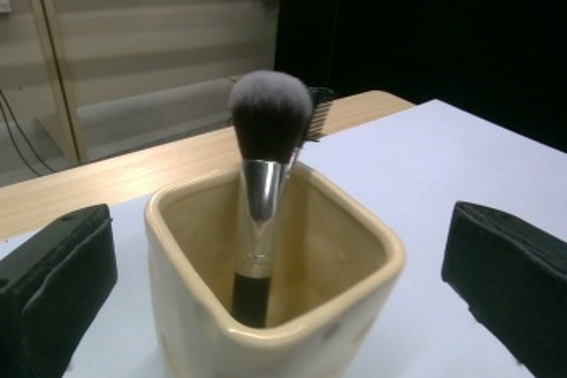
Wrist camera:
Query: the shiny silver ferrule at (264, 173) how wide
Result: Just about 17 mm.
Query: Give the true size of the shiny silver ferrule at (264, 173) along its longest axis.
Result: 50 mm, roughly.
